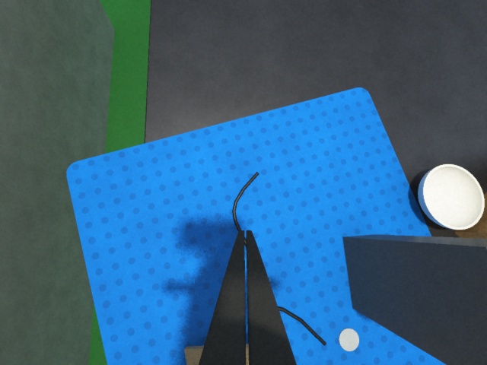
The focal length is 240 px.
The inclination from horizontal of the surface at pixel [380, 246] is 90 degrees.
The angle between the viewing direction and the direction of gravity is 12 degrees.
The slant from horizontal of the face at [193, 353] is 27 degrees.
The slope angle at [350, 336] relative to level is 0 degrees.
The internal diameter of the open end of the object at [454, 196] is 7.8cm.
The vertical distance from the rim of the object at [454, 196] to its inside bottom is 2.8cm.
